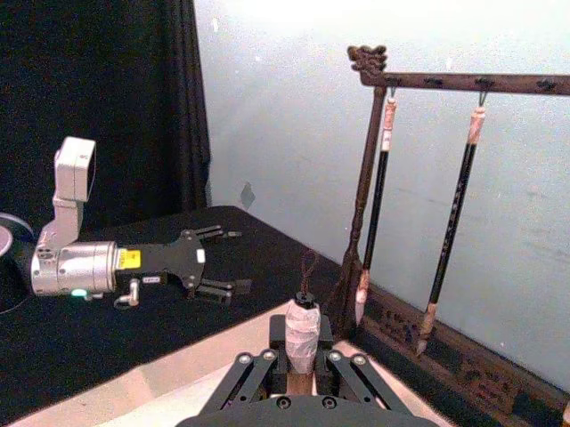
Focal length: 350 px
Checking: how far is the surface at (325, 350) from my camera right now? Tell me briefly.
Measured from the camera, the surface at (325, 350) is 0.143 meters away.

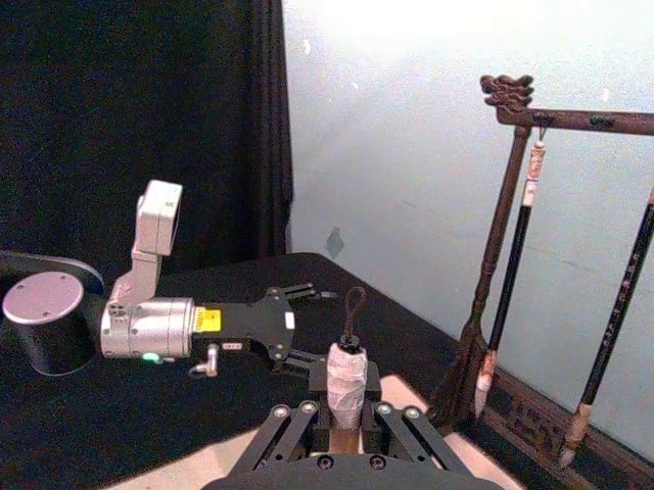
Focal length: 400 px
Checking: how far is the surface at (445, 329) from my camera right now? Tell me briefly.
Measured from the camera, the surface at (445, 329) is 0.646 meters away.

